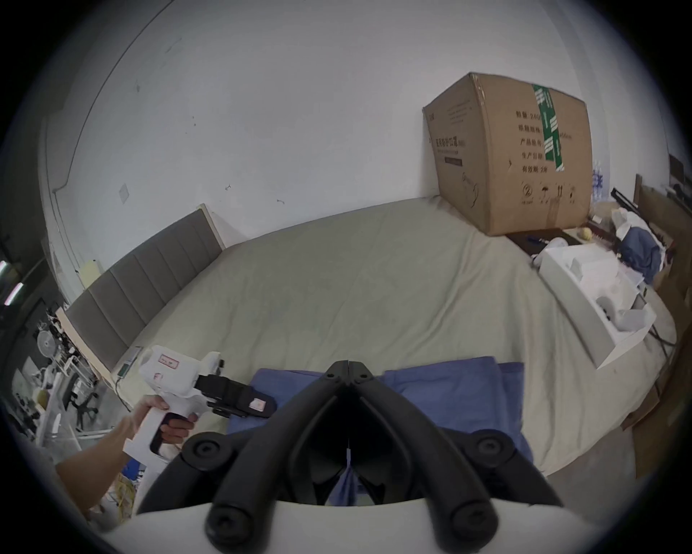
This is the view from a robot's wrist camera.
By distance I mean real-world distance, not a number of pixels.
**Question:** What distance separates the point at [402, 359] from the point at [443, 337]? Roughly is fine. Reply in plain English.
**Answer:** roughly 0.08 m

**Question:** The point at [402, 359] or the pale green sheet at [373, 286], which one's closer? Reply in plain English.
**Answer:** the point at [402, 359]

**Question:** Estimate depth: the point at [348, 216]. Roughly is fine. Reply in plain English.
**Answer:** Roughly 1.05 m from the viewpoint.

**Question:** distance from camera to the point at [275, 127]? Roughly is fine. Reply in plain English.
**Answer:** The point at [275, 127] sits about 0.92 m away.

